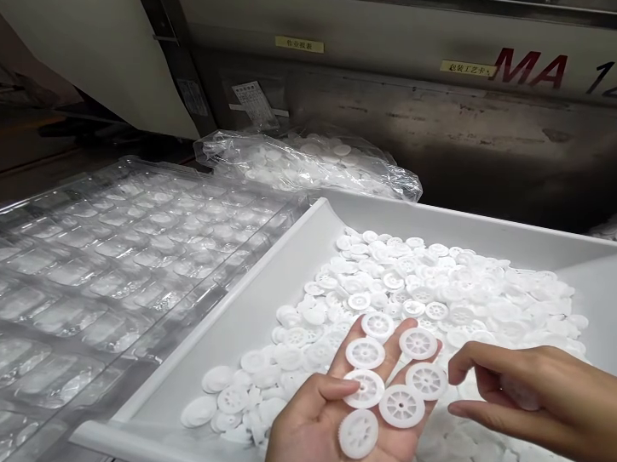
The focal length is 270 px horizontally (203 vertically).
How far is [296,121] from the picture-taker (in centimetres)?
53.2

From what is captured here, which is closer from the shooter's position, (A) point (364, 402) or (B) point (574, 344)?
(A) point (364, 402)

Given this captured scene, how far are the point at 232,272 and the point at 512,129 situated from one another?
1.637 ft

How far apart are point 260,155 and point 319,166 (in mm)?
108

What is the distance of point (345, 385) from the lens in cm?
15.3

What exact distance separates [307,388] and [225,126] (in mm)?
613

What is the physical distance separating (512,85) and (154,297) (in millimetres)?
585

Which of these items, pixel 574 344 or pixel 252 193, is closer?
pixel 574 344

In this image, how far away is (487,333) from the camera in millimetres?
261

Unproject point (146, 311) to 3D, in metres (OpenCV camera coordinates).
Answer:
(-0.162, 0.112, 0.315)

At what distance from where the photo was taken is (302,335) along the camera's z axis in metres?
0.305

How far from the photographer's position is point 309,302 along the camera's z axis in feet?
1.112

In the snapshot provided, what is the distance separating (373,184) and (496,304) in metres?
0.280

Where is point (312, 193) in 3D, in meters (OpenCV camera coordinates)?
(0.009, -0.077, 0.443)

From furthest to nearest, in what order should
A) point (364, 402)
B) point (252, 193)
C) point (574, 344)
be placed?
point (252, 193) > point (574, 344) > point (364, 402)

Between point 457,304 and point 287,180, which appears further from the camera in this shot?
point 287,180

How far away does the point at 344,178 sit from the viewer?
1.340 feet

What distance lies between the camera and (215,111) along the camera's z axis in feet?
1.924

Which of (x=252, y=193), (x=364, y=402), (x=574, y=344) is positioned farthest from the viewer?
(x=252, y=193)

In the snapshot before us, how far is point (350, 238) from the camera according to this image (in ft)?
1.418

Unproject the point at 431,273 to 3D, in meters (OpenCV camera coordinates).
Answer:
(0.167, 0.077, 0.344)

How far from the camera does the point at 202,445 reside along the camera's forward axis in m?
0.231

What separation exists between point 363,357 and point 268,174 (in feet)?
1.244
